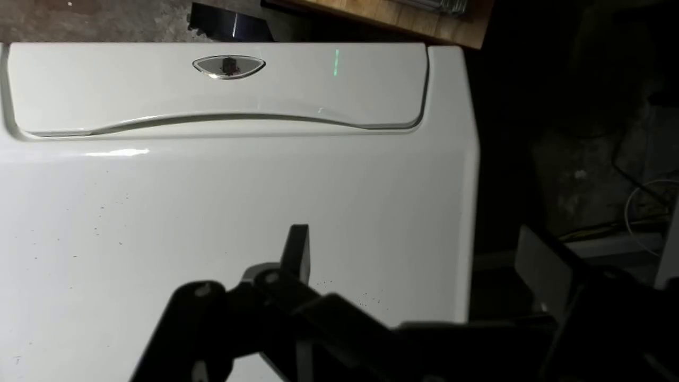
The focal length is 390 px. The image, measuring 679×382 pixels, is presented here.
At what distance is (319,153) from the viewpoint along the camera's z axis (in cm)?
51.1

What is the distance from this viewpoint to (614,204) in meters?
1.612

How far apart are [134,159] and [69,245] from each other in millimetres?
143

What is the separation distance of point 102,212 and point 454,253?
0.477 m

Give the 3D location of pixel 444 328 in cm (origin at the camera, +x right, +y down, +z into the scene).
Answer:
(2.6, 3.4, 9.7)

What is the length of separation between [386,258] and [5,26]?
1.379 m

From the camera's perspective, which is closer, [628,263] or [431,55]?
[431,55]

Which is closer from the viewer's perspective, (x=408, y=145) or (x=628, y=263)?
(x=408, y=145)

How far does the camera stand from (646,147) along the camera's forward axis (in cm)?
156.4

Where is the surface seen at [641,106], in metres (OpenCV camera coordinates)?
(1.172, -0.340, 1.521)

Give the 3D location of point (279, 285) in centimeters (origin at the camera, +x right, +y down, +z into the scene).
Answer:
(-1.8, 2.7, 11.3)

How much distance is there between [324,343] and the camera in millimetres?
86

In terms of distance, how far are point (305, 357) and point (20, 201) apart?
552mm

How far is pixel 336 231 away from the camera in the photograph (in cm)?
53.6

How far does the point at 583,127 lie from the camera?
1.520 meters

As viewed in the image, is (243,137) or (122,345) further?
(122,345)

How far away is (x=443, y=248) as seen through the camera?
0.558 meters

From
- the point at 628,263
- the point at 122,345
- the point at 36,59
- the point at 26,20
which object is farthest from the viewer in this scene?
the point at 628,263

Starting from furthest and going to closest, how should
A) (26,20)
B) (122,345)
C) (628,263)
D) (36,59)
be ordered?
(628,263) → (26,20) → (122,345) → (36,59)

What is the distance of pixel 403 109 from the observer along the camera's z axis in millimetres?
525

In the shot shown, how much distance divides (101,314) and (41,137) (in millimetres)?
242

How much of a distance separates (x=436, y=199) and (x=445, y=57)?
0.669 feet

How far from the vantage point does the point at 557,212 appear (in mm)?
1595
